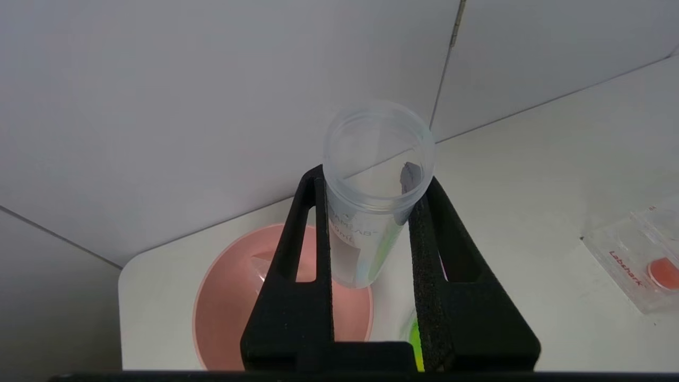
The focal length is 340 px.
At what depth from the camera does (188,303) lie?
0.369 m

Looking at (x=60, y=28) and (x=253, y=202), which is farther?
(x=253, y=202)

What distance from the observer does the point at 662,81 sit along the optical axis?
1.560 feet

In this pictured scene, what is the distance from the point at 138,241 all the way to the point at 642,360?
1.689 ft

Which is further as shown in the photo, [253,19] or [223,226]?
[223,226]

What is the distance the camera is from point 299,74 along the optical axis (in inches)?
10.76

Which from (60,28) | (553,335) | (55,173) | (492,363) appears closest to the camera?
(492,363)

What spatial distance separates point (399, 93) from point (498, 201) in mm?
182

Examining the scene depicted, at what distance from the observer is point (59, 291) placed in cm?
38.4

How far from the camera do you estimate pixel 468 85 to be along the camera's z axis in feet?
1.230

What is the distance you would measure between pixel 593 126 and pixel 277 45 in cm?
43.1

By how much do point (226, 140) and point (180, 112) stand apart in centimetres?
5.1

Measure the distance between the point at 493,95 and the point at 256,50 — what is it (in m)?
0.300

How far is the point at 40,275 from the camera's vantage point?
34.7 centimetres

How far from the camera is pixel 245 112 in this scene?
11.19 inches

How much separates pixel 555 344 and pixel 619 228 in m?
0.132

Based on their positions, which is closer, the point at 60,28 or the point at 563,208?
the point at 60,28

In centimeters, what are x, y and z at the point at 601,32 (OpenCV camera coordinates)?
(30.3, -17.8, 38.7)

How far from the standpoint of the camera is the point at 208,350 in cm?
27.9

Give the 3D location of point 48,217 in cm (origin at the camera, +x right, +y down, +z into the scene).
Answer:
(-24.7, 2.5, 29.0)

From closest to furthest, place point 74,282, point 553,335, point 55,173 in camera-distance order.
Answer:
point 55,173
point 553,335
point 74,282

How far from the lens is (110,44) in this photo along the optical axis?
0.201 meters

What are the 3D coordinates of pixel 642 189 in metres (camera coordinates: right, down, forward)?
(0.360, 0.001, 0.397)
